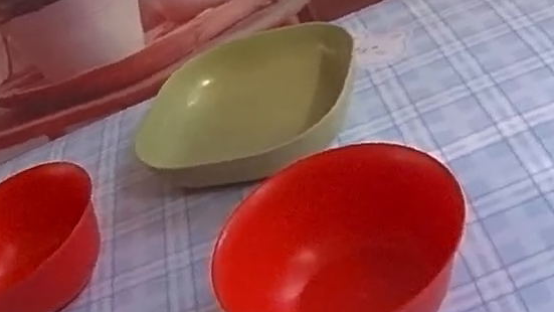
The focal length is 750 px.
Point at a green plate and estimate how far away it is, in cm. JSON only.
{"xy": [260, 101], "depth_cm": 52.9}
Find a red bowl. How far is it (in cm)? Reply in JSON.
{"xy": [333, 260], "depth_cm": 38.4}
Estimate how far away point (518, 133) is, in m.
0.405
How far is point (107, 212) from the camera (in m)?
0.511
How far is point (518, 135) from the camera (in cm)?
40.5
